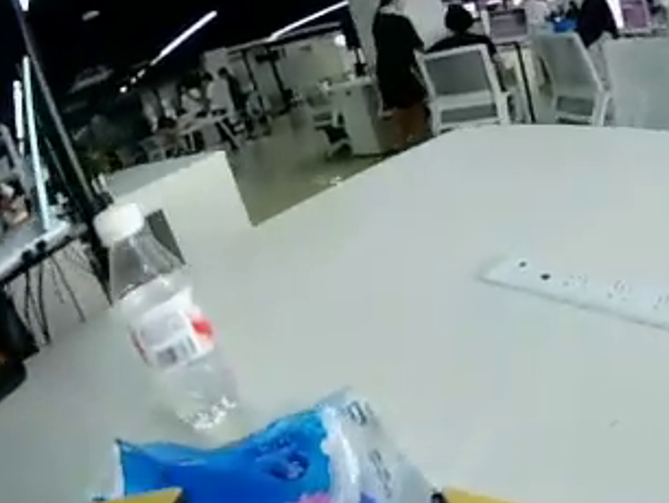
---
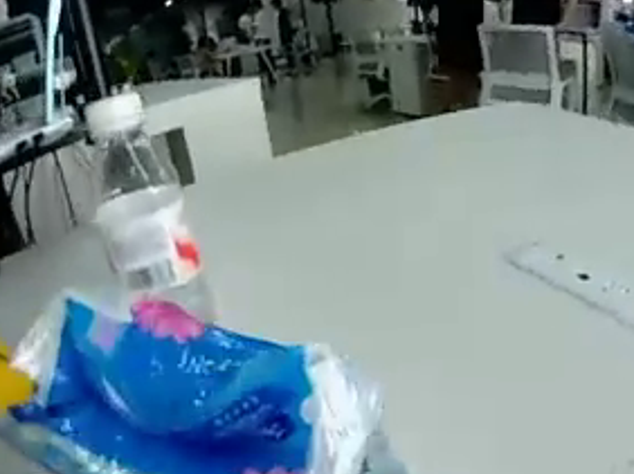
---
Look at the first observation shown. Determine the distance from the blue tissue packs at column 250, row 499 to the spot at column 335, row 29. 631.7 cm
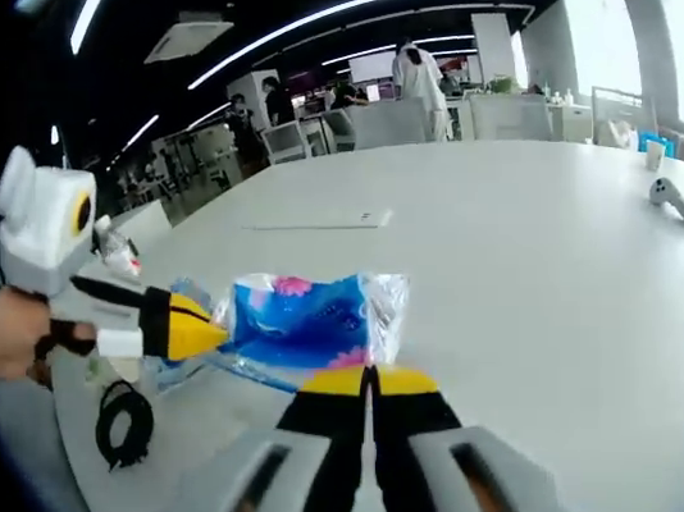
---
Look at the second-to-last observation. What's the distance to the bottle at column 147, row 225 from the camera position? 25.4 cm
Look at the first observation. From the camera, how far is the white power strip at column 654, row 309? 29.6 cm
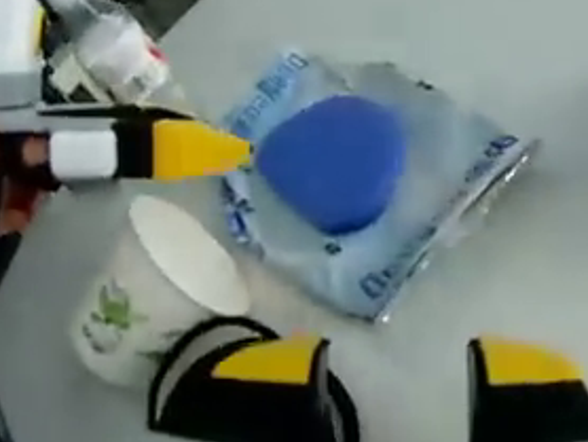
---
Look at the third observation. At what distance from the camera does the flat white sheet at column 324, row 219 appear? 48.4 cm
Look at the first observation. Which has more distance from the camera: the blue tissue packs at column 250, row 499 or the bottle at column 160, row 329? the bottle
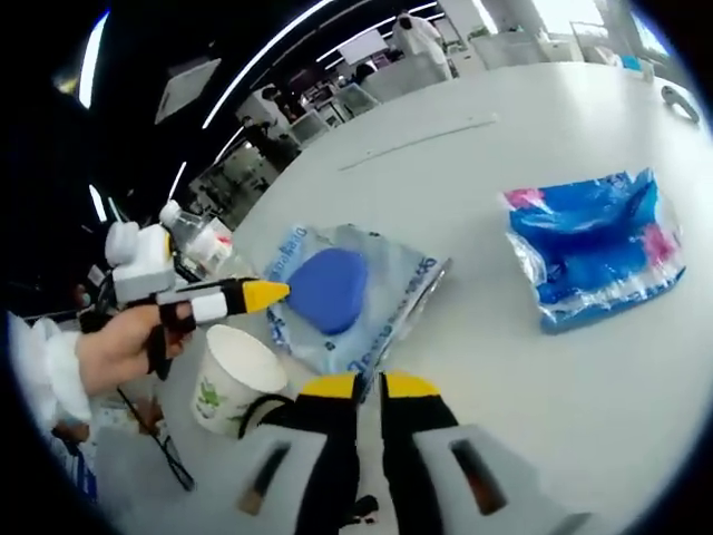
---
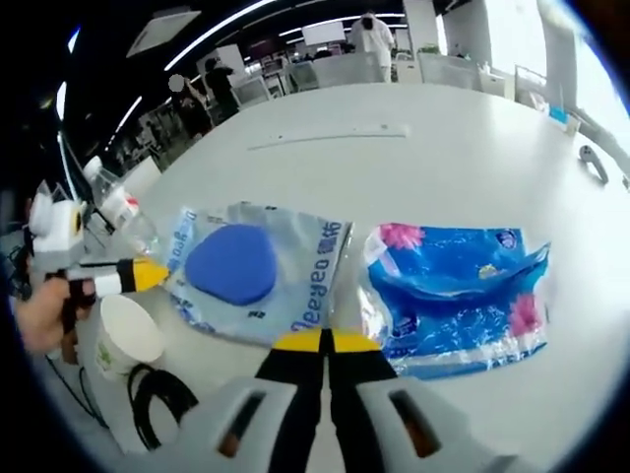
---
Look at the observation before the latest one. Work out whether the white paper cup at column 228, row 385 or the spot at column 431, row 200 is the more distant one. the spot at column 431, row 200
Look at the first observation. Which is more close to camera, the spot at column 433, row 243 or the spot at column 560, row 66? the spot at column 433, row 243
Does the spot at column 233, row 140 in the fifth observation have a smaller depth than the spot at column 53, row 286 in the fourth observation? no
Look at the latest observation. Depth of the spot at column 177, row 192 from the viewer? 34.9 cm
